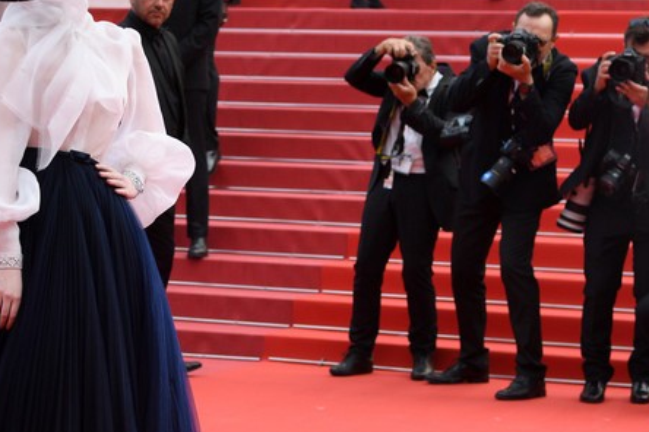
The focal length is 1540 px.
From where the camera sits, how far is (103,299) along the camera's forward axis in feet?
11.8

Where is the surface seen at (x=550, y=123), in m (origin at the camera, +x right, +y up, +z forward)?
(1.00, 0.41, 6.88)

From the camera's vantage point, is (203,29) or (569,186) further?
(203,29)

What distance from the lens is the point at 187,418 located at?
3720 millimetres

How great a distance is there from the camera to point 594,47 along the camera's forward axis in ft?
32.8

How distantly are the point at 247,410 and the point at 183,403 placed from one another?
2980mm

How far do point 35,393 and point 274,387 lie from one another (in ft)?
12.3

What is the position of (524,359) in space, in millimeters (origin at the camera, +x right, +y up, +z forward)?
(902, -650, 6961)

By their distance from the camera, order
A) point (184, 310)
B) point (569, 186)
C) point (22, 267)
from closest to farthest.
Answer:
1. point (22, 267)
2. point (569, 186)
3. point (184, 310)

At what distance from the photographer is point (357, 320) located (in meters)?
7.55

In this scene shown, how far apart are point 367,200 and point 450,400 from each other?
1.19 meters

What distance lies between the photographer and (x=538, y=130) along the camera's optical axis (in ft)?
22.6

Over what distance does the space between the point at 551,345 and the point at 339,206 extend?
185cm

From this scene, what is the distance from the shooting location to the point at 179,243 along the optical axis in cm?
898

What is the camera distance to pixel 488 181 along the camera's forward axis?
22.5ft

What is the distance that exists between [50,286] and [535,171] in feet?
12.3

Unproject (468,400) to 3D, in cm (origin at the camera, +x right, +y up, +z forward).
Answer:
(65, -83, 693)

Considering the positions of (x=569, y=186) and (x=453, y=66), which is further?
(x=453, y=66)

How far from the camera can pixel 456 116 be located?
723 cm

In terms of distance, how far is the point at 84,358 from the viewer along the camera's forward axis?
11.6 ft

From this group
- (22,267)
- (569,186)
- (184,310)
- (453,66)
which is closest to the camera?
(22,267)

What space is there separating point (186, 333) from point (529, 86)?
2.35 meters

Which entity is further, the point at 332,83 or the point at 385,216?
the point at 332,83
